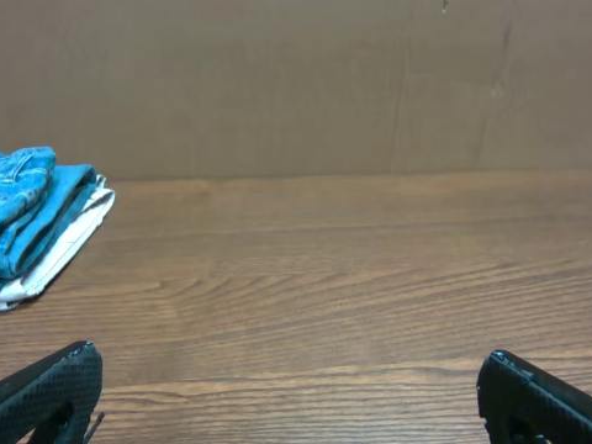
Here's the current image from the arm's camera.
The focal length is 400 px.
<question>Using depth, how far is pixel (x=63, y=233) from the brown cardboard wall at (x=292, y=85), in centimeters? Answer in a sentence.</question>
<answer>In the real scene, pixel (x=63, y=233) and the brown cardboard wall at (x=292, y=85) are separated by 34.5 centimeters, point to point.</answer>
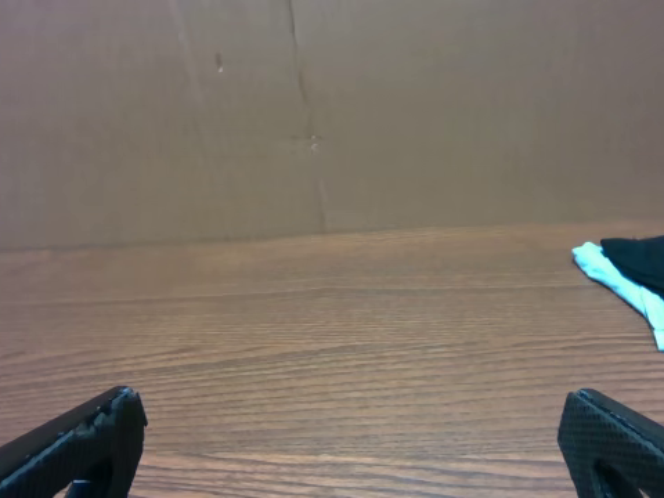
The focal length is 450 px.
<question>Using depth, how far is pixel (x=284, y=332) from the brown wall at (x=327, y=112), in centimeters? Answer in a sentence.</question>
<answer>In the real scene, pixel (x=284, y=332) and the brown wall at (x=327, y=112) are separated by 28.8 centimeters, point to point.</answer>
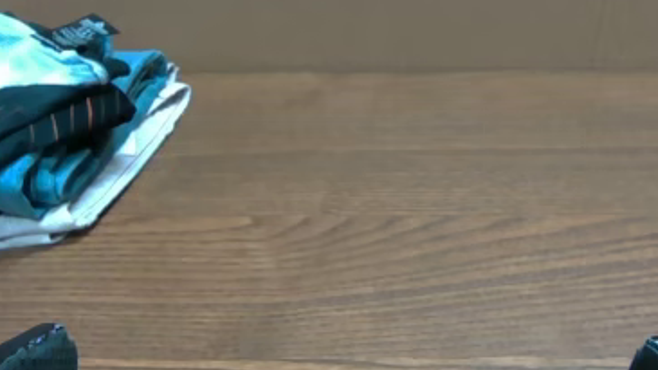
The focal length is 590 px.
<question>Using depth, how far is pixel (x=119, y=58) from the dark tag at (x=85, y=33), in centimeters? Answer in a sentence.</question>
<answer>In the real scene, pixel (x=119, y=58) and the dark tag at (x=85, y=33) are separated by 5.2 centimeters, point to point.</answer>
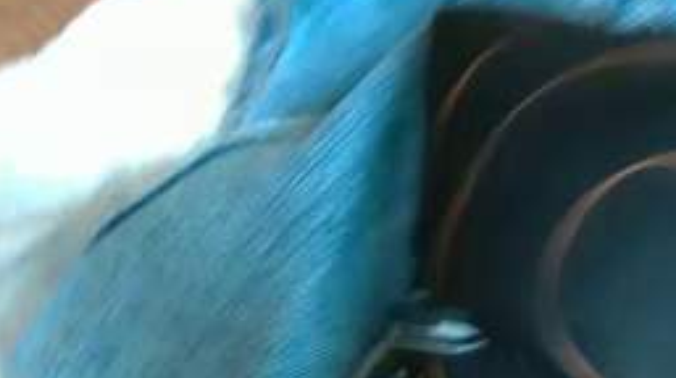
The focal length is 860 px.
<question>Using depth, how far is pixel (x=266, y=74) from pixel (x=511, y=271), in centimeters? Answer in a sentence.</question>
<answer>In the real scene, pixel (x=266, y=74) and pixel (x=511, y=271) are separated by 9.9 centimeters, point to point.</answer>
